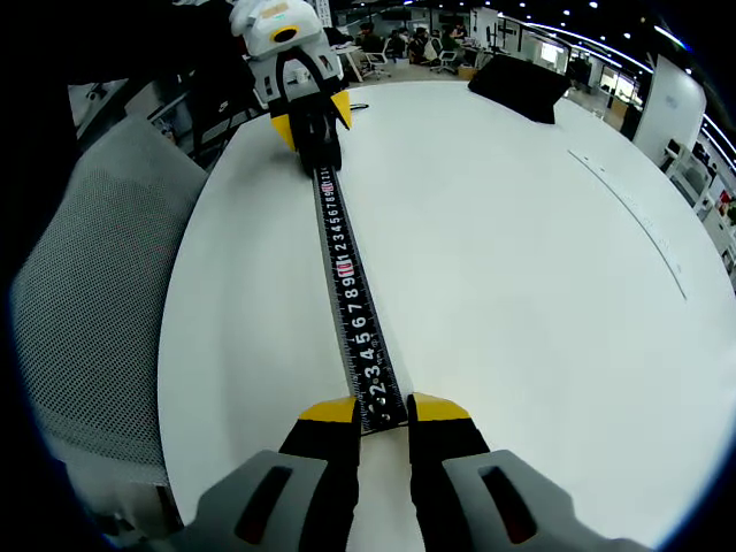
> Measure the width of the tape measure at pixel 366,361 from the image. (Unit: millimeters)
25
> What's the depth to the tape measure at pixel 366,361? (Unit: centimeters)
13.1
